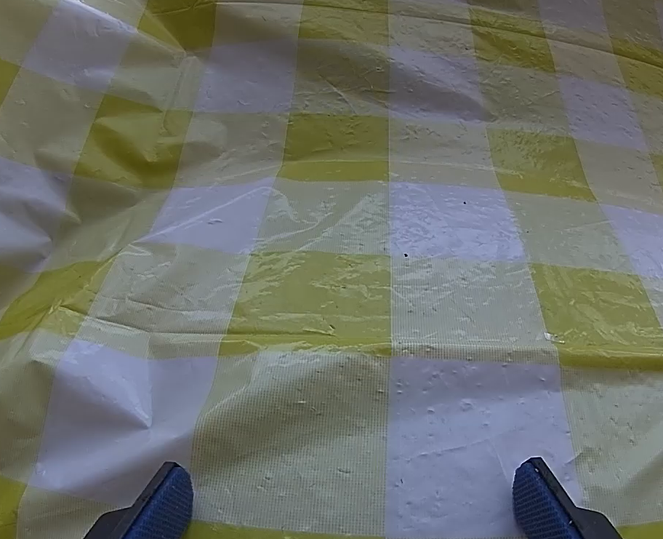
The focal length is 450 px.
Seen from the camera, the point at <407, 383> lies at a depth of 13.4cm.
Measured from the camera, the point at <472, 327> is 15.1cm away.
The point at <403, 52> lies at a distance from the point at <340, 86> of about 4.8cm.
